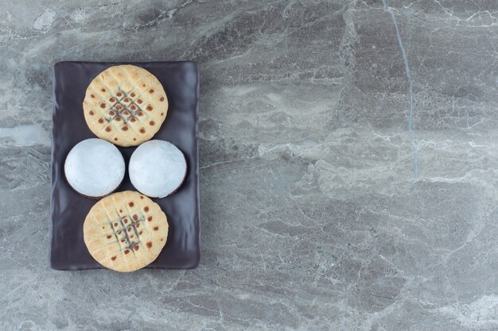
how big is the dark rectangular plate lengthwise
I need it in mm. 230 mm.
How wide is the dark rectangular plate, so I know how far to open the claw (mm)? 164 mm.
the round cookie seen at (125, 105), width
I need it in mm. 93 mm.
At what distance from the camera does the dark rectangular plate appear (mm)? 854 mm.
